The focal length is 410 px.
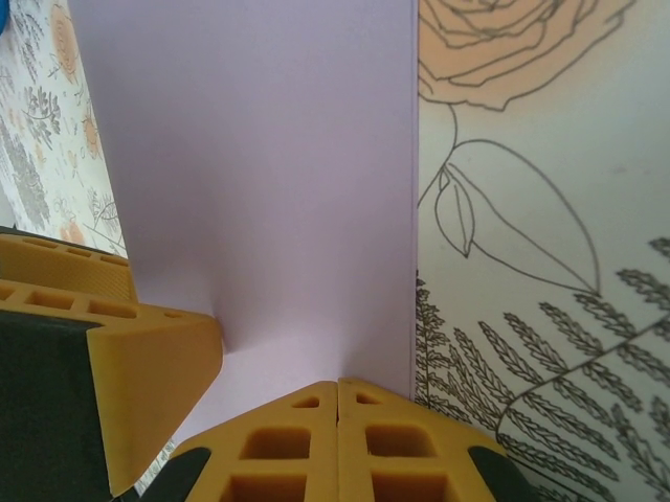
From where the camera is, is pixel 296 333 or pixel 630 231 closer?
pixel 630 231

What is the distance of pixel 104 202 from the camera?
0.644ft

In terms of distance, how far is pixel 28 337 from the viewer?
7.1 centimetres

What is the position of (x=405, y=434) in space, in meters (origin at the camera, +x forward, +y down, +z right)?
(0.073, 0.033, 0.012)

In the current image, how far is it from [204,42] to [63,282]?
0.098 meters

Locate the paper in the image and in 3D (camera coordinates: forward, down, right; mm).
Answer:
(262, 157), at (85, -19, -15)

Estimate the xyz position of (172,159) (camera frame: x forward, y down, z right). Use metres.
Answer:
(0.104, -0.023, -0.042)

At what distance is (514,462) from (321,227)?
0.052 meters

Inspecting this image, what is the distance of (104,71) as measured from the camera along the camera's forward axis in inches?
4.18

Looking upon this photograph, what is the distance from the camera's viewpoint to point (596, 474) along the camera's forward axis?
5.6 cm

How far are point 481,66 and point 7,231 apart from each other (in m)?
0.159

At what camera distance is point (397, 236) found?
69 mm

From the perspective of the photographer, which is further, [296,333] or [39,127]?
[39,127]

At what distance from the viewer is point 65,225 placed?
0.285m

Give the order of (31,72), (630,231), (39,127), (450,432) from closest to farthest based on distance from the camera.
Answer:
(630,231)
(450,432)
(31,72)
(39,127)

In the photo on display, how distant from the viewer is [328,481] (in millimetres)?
56

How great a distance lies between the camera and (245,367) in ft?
0.391

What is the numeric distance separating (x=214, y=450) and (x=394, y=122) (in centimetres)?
5.8
